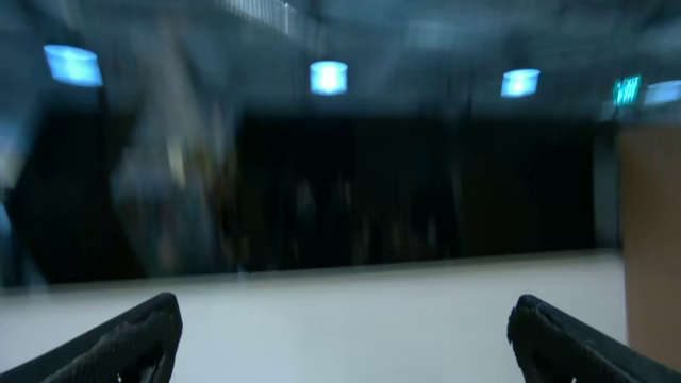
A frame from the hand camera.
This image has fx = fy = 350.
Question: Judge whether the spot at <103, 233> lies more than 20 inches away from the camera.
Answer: Yes

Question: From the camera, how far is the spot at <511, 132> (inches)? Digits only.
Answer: 35.1

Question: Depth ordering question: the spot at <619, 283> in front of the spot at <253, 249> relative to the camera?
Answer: No

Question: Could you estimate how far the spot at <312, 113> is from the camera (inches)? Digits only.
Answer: 30.9

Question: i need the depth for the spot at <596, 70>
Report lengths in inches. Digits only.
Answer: 33.0

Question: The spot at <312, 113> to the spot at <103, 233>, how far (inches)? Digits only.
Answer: 20.3

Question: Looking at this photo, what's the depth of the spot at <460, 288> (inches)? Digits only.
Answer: 34.8

